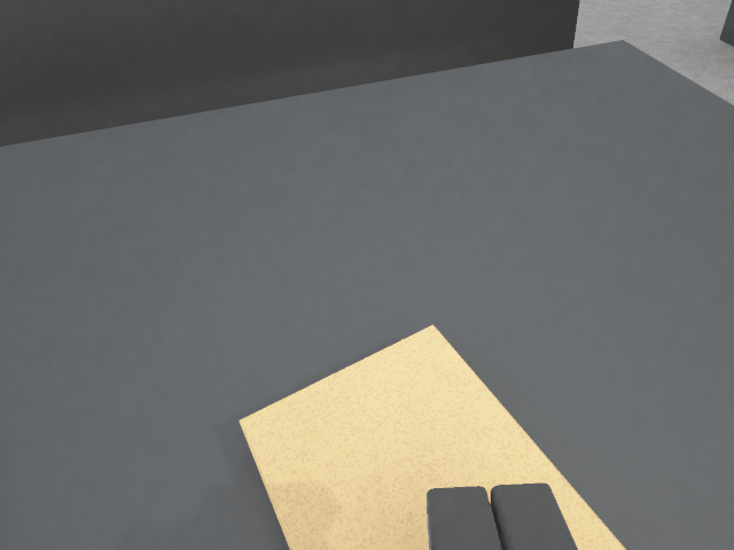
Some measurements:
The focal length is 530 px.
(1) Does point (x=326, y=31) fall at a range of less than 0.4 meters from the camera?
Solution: no
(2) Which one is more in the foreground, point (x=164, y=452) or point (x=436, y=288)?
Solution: point (x=164, y=452)
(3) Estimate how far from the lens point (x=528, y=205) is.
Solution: 0.310 meters
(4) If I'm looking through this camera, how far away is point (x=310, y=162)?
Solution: 0.376 meters
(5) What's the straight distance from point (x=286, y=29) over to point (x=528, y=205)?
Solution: 0.343 meters
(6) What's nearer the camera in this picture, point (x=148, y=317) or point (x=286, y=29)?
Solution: point (x=148, y=317)
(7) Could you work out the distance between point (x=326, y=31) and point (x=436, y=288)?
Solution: 0.374 meters
